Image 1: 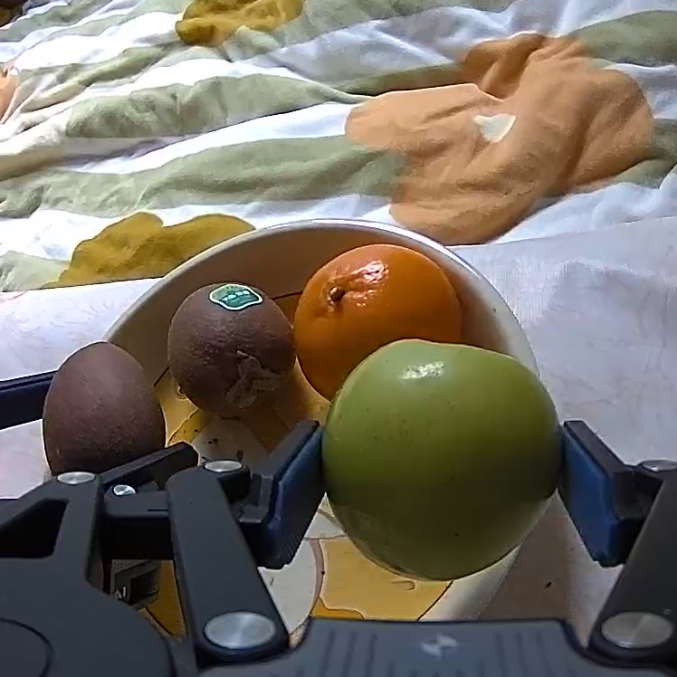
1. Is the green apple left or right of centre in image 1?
Right
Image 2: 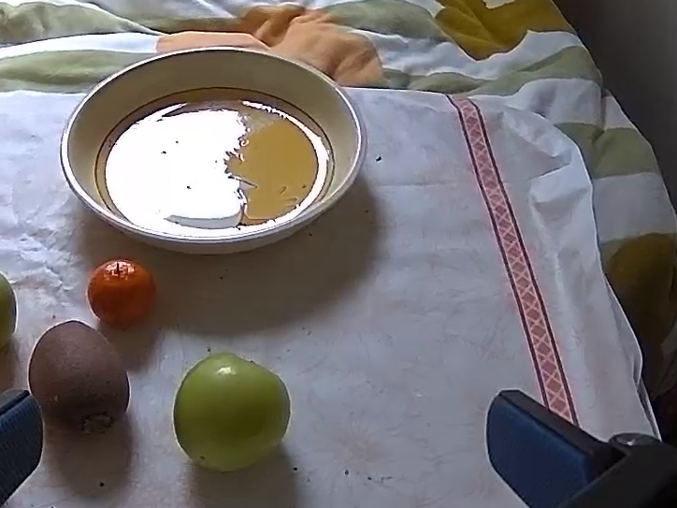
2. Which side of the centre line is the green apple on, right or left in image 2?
Left
